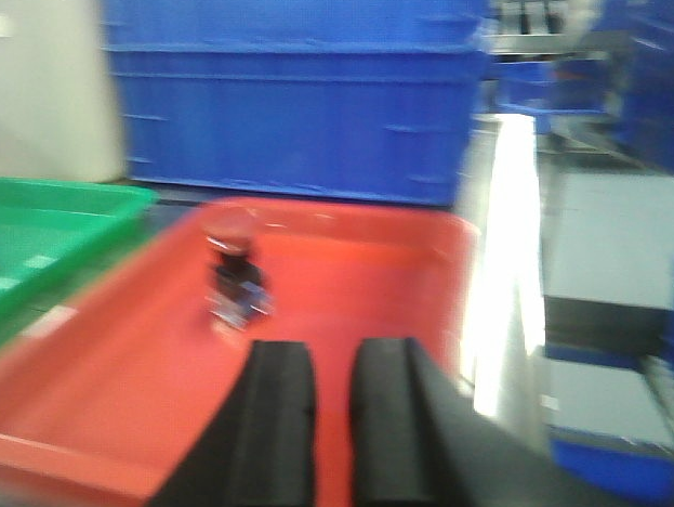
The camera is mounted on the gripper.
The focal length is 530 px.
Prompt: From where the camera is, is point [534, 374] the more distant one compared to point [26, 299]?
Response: No

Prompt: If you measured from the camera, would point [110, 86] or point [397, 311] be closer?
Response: Point [397, 311]

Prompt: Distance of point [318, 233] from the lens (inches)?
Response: About 19.6 inches

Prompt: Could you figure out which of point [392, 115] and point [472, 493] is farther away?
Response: Point [392, 115]

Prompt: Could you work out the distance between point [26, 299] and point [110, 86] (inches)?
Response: About 13.0 inches

